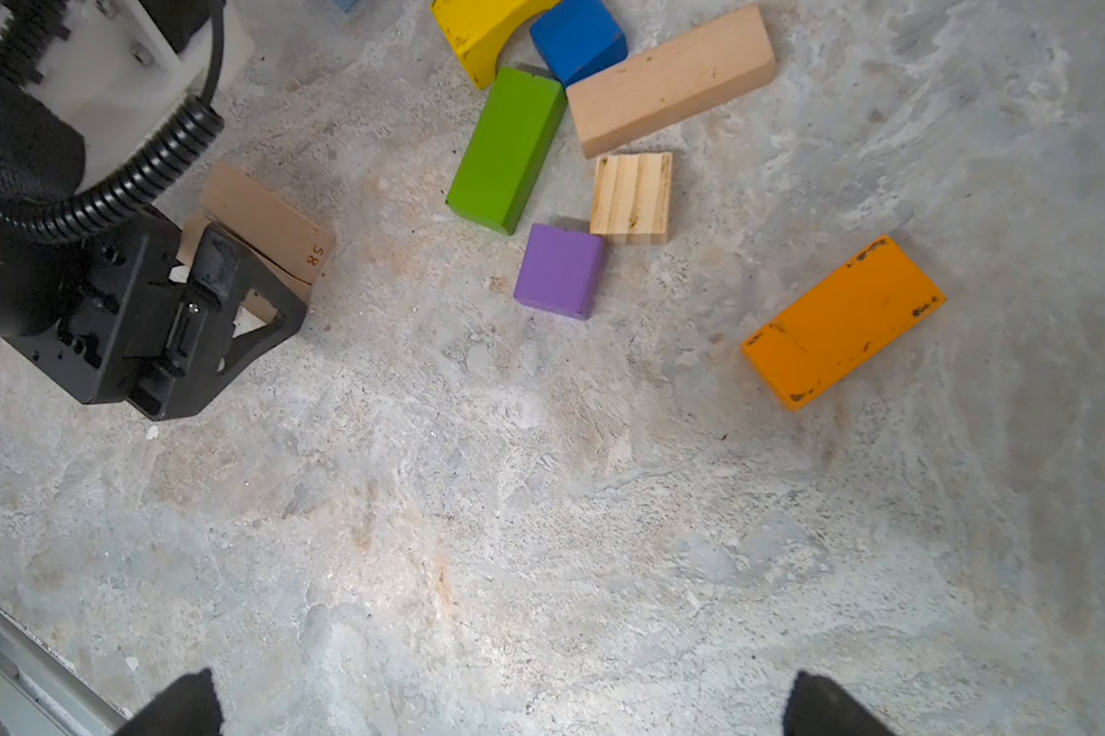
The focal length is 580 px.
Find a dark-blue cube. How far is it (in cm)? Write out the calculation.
Position in the image: (577, 38)
Edge pixels: (555, 6), (601, 70)
Span in pixels = sqrt((601 - 555)^2 + (70 - 6)^2) = 79 px
Physical span: about 3.3 cm
Distance = focal length * physical span / span in pixels = 580 * 3.3 / 79 = 24.2 cm
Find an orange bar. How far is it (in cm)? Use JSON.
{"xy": [876, 297], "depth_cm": 19.5}
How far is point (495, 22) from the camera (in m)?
0.237
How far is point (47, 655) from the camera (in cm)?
32.3
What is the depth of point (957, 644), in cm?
19.2
